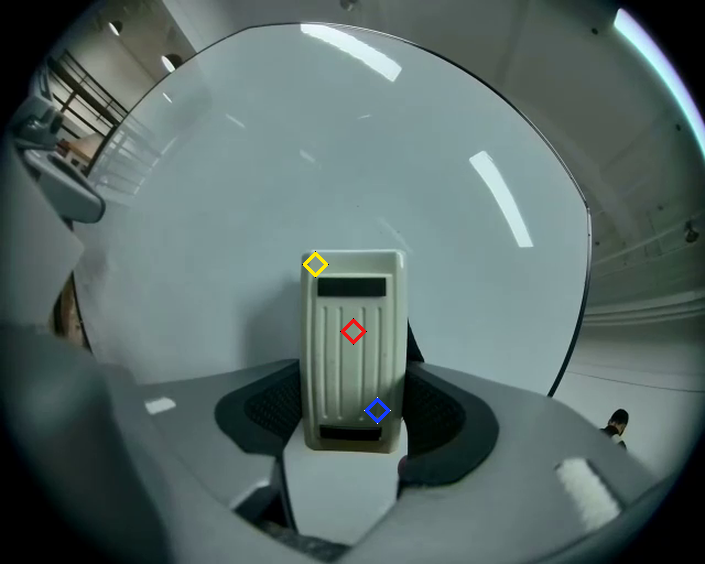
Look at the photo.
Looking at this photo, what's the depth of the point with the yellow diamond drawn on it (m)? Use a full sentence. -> The point with the yellow diamond drawn on it appears at a camera distance of 0.064 meters.
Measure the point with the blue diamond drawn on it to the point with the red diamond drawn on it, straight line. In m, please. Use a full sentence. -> The point with the blue diamond drawn on it and the point with the red diamond drawn on it sit about 0.034 meters from each other.
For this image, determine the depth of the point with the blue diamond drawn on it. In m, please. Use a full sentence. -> By my estimate, the point with the blue diamond drawn on it is 0.055 meters from the camera.
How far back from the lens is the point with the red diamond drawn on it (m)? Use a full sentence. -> The distance between the lens and the point with the red diamond drawn on it is 0.059 meters.
